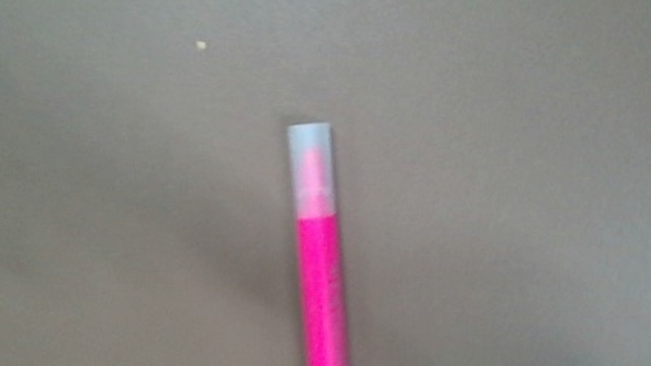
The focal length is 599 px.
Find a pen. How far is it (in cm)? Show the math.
Location: (324, 305)
Opposite edges: (299, 290), (342, 287)
Apparent span = sqrt((342 - 299)^2 + (290 - 287)^2) = 43 px
Physical span: about 1.7 cm
Depth = focal length * physical span / apparent span = 599 * 1.7 / 43 = 23.7 cm
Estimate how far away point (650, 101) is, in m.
0.219
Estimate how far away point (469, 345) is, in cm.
24.1
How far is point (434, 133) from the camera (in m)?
0.227
